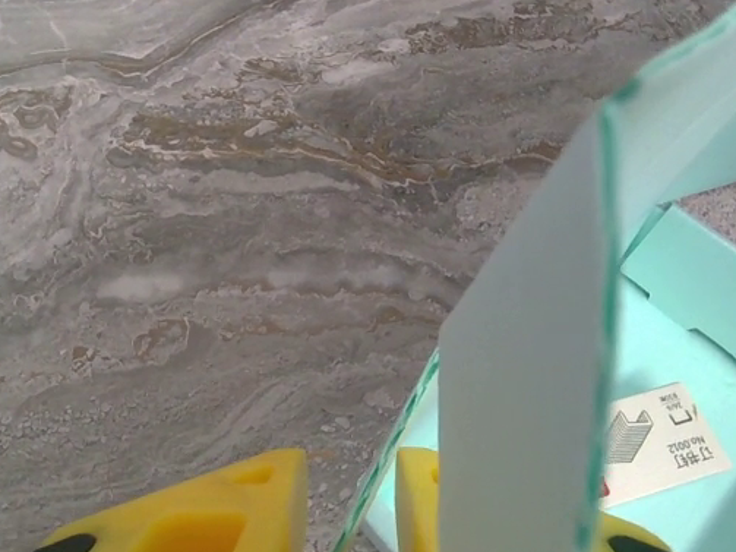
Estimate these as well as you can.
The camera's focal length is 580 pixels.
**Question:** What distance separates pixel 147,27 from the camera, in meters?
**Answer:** That's 0.31 meters.

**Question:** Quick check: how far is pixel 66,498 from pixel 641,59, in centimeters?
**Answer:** Just about 34 centimeters.

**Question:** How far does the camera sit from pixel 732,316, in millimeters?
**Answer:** Its depth is about 212 millimeters.

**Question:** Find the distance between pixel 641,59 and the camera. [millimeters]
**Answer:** Maybe 320 millimeters.

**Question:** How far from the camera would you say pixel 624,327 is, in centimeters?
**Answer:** Looks like 23 centimeters.

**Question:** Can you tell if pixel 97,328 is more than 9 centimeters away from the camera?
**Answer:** Yes.

